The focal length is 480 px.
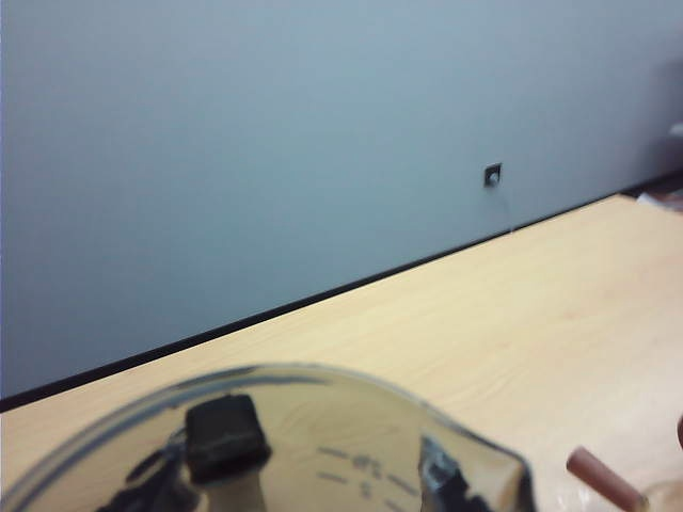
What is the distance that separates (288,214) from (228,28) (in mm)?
604

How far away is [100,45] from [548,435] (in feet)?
4.448

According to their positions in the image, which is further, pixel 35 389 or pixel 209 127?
pixel 35 389

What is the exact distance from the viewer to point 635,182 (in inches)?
101.39

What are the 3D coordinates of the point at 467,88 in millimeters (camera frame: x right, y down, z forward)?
(446, -643, 1845)

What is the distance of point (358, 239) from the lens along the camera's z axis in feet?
6.153

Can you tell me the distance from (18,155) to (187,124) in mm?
436

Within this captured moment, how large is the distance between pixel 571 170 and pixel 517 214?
350mm

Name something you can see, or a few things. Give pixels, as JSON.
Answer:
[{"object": "measuring cup", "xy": [353, 469]}]

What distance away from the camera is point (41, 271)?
1417 millimetres

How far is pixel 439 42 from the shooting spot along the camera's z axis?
1700mm

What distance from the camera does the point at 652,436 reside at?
379 millimetres

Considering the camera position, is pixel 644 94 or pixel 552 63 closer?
pixel 552 63

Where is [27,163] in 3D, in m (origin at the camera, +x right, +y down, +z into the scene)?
(-0.858, -0.249, 1.290)

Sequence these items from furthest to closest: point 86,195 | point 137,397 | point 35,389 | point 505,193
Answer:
point 505,193 > point 35,389 > point 86,195 > point 137,397

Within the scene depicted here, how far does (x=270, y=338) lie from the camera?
1.760ft

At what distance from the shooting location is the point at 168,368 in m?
0.506

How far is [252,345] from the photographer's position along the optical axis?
529mm
